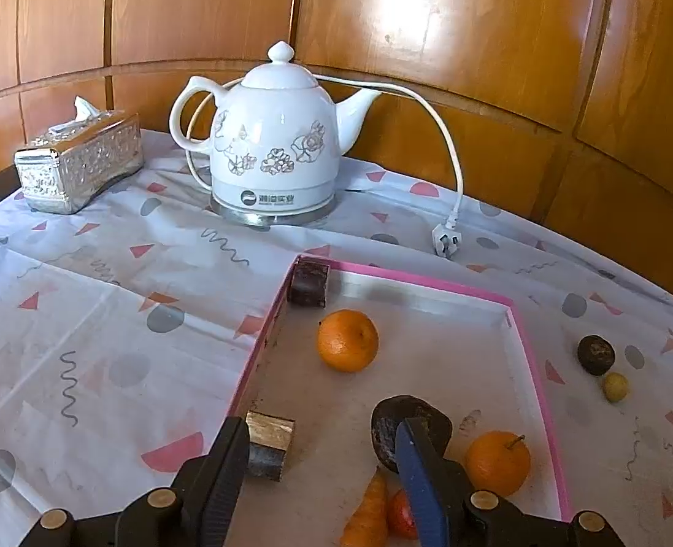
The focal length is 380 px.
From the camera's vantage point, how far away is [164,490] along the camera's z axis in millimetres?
69

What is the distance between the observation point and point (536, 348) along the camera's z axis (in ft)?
0.966

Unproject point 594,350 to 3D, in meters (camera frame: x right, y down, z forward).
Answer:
(0.240, 0.062, 0.284)

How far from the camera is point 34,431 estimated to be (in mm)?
164

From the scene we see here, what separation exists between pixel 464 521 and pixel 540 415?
173 mm

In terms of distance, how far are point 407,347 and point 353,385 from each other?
57 mm

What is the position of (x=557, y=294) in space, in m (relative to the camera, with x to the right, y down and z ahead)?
(0.238, 0.016, 0.354)

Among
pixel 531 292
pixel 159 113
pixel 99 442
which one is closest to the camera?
pixel 99 442

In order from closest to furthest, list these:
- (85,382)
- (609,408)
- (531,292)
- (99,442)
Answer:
(99,442)
(85,382)
(609,408)
(531,292)

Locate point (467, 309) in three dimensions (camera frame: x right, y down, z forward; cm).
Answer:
(11.0, 2.8, 30.2)

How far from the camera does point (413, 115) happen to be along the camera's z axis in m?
0.467

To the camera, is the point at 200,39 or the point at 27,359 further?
the point at 200,39

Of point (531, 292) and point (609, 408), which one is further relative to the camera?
point (531, 292)

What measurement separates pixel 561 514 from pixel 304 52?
0.563 meters

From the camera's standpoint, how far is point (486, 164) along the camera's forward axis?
0.469m

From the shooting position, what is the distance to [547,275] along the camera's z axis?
0.406 m

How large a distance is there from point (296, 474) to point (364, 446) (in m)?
0.043

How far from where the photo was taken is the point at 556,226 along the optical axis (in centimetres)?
47.4

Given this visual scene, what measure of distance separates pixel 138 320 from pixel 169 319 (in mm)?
25

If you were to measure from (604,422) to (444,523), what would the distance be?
27.6 centimetres

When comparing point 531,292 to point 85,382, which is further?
point 531,292

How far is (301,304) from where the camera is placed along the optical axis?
287mm

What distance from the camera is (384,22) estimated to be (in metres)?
0.410
